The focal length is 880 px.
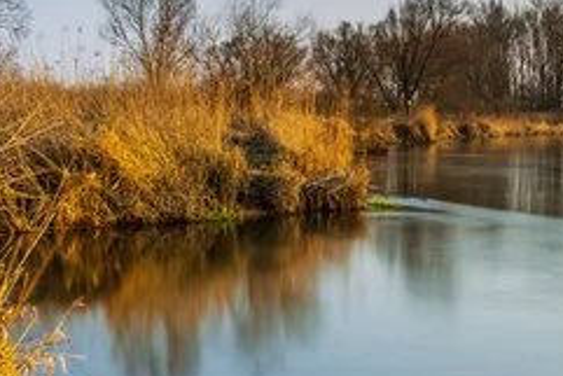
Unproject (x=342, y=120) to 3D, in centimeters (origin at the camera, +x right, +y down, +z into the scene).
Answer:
(93, -101, 1336)

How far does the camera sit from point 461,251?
926cm

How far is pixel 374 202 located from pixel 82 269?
5.97 meters

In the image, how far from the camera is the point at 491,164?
74.0ft

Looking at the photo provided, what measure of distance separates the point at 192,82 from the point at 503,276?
5.24 meters

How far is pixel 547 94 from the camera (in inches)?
2186

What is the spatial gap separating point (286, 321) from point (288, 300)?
2.19 ft

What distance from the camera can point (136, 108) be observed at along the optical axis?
10.6 metres

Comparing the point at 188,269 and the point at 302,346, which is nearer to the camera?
the point at 302,346

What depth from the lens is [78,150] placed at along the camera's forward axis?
10.4 meters

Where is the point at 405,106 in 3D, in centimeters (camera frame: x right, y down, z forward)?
(571, -371, 4055)

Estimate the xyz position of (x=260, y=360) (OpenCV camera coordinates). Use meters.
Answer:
(-0.12, 1.02, 5.12)

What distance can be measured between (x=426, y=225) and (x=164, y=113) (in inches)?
142

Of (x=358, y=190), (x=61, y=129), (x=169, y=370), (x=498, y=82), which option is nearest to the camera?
(x=169, y=370)

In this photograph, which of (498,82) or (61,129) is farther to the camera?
(498,82)

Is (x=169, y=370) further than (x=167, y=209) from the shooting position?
No

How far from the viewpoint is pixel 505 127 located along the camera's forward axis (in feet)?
129

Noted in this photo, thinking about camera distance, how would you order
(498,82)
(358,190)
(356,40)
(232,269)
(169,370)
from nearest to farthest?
1. (169,370)
2. (232,269)
3. (358,190)
4. (356,40)
5. (498,82)

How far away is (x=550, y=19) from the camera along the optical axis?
55.6 m

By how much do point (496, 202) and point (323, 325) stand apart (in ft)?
29.1

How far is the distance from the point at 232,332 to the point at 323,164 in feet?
23.3

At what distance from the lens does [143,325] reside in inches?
238

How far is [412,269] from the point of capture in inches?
321
